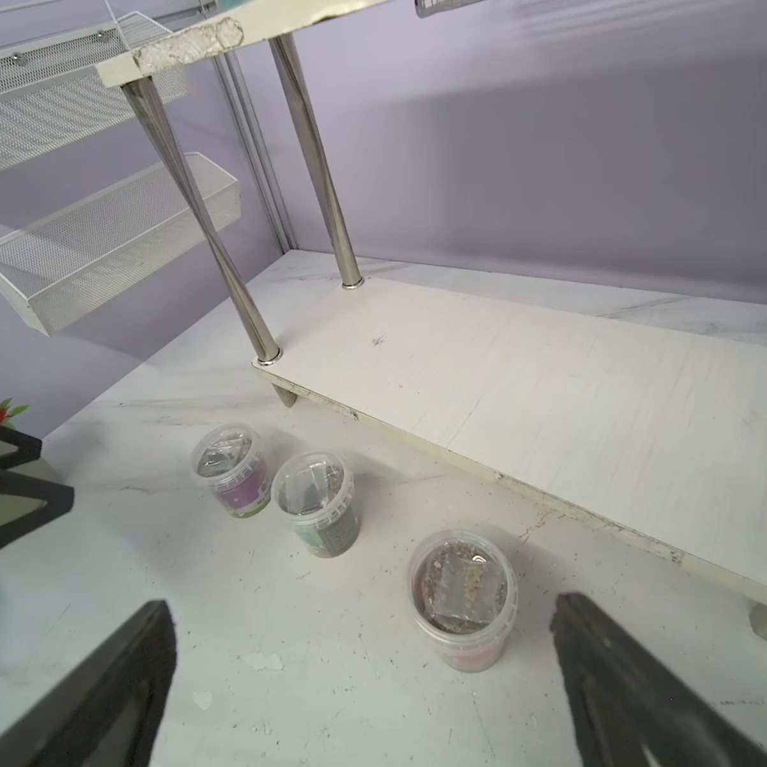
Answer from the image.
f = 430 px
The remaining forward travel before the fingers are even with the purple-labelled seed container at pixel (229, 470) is 25.3 centimeters.
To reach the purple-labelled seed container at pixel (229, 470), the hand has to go left.
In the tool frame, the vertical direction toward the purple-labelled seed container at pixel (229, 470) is down.
